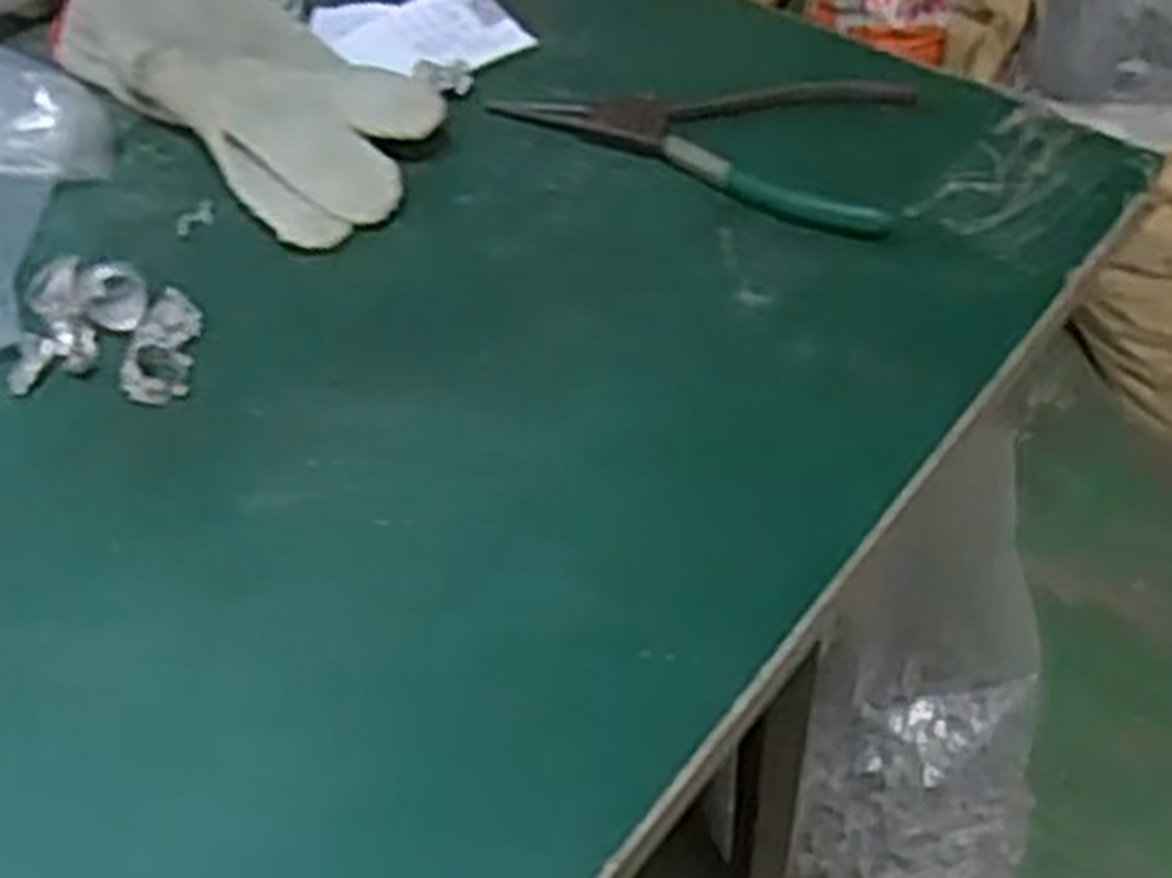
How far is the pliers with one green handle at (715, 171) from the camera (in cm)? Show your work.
Endpoints: (486, 106), (916, 90)
Real size ≈ 16.9 cm
Size in pixels = √((916 − 486)² + (106 − 90)²) = 430 px
Focal length ≈ 1460 px
Distance from the camera = focal length × real size / size in pixels = 1460 × 16.9 / 430 = 57.4 cm
